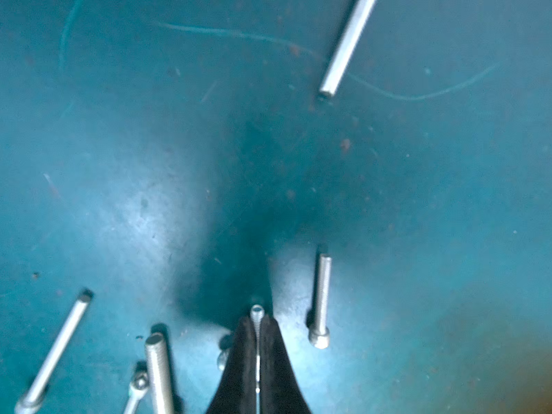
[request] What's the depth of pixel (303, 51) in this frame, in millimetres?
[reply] I'd estimate 73 mm.
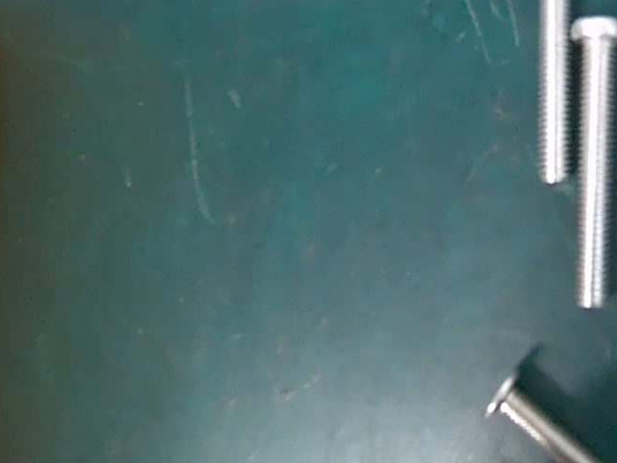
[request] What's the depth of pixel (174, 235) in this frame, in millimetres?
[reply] I'd estimate 141 mm.
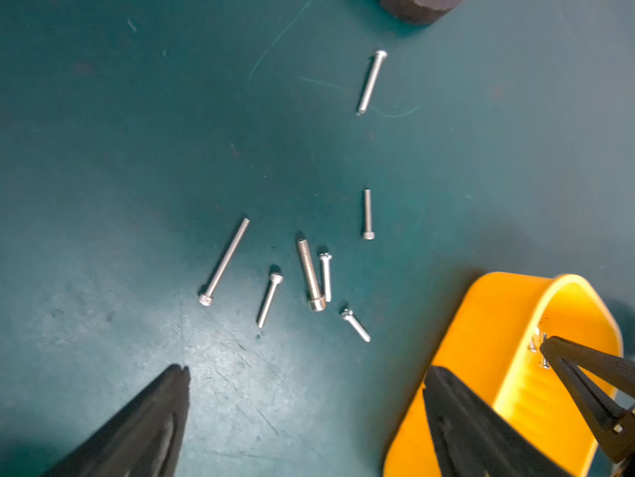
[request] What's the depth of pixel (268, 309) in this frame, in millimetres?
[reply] I'd estimate 179 mm.
